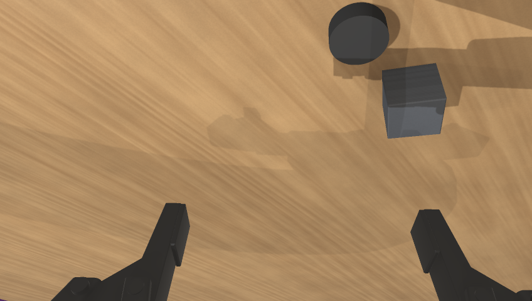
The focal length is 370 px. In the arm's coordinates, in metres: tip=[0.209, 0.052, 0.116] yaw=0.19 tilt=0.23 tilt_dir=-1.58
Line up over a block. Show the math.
Block: at (413, 101)
Going straight down, the gripper lands at: (304, 40)
Gap right in the picture ~ 0.054 m
Gap up in the picture ~ -0.014 m
Picture right, in the arm's axes = (cos(yaw), sin(yaw)) = (cos(0.19), sin(0.19)) = (0.982, 0.189)
Picture up, in the arm's axes = (-sin(yaw), cos(yaw)) = (-0.189, 0.982)
Move = gap right * picture right + gap up * picture up = 0.054 * (0.982, 0.189) + (-0.014) * (-0.189, 0.982) = (0.056, -0.004) m
New position = tip + move = (0.209, 0.052) + (0.056, -0.004) = (0.265, 0.048) m
Distance to move = sqrt(0.056**2 + (-0.004)**2) = 0.056 m
Already lined up (within 0.02 m)? 0.056 >= 0.02, so no
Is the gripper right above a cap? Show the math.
Cap: at (358, 34)
Going straight down, the gripper lands at: (304, 40)
Gap right in the picture ~ 0.024 m
Gap up in the picture ~ 0.013 m
Picture right, in the arm's axes = (cos(yaw), sin(yaw)) = (cos(0.19), sin(0.19)) = (0.982, 0.189)
Picture up, in the arm's axes = (-sin(yaw), cos(yaw)) = (-0.189, 0.982)
Move = gap right * picture right + gap up * picture up = 0.024 * (0.982, 0.189) + 0.013 * (-0.189, 0.982) = (0.021, 0.017) m
New position = tip + move = (0.209, 0.052) + (0.021, 0.017) = (0.230, 0.069) m
Distance to move = sqrt(0.021**2 + 0.017**2) = 0.027 m
Lined up (within 0.02 m)? 0.027 >= 0.02, so no
